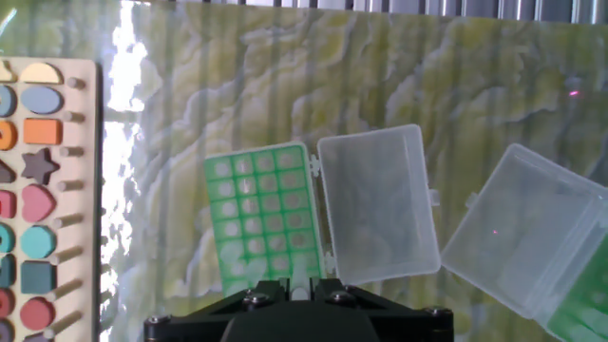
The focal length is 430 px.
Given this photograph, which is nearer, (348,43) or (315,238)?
(315,238)

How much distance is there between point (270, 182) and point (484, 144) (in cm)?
25.9

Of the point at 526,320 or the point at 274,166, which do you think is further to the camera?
the point at 526,320

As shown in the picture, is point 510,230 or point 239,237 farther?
point 510,230

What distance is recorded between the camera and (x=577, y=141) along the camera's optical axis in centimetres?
47.0

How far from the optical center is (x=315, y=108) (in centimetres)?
48.1

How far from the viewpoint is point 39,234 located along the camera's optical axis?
487 millimetres

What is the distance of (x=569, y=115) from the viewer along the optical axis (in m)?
0.469

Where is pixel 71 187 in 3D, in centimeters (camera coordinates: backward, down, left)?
(-47.1, 2.2, 25.6)

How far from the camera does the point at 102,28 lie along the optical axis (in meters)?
0.489

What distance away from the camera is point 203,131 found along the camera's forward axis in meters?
0.489

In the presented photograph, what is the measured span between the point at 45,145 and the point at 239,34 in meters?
0.254

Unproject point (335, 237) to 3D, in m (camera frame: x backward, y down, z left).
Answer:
(-0.487, 0.081, -0.033)

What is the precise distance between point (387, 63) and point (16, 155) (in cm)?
43.1

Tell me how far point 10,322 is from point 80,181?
18.6 centimetres

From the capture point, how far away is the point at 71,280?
48.8 cm

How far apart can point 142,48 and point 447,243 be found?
0.407 meters

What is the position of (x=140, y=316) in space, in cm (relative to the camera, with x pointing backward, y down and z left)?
(-50.3, 17.5, 19.5)

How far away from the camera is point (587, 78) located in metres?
0.466

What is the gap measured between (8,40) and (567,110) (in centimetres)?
63.3

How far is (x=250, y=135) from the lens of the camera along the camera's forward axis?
0.487 m
